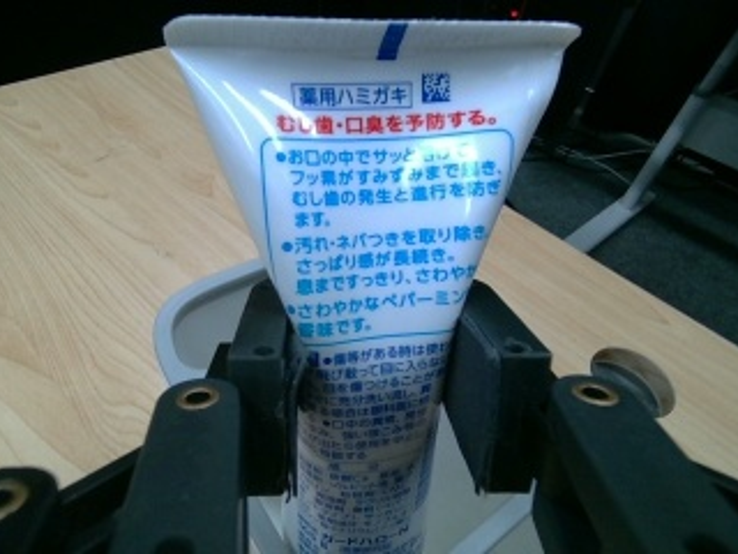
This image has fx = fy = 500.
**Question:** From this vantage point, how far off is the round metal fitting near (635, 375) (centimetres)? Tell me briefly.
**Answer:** The depth of the round metal fitting near (635, 375) is 33.1 centimetres.

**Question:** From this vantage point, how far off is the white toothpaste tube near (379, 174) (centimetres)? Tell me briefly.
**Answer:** The depth of the white toothpaste tube near (379, 174) is 7.8 centimetres.

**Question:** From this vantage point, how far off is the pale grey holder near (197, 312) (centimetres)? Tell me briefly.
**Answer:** The depth of the pale grey holder near (197, 312) is 17.1 centimetres.

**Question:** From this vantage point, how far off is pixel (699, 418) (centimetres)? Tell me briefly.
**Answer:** The depth of pixel (699, 418) is 31.5 centimetres.

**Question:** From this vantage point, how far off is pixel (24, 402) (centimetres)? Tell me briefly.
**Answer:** The depth of pixel (24, 402) is 24.4 centimetres.

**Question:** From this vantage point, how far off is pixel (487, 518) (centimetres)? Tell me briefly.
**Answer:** The depth of pixel (487, 518) is 14.0 centimetres.

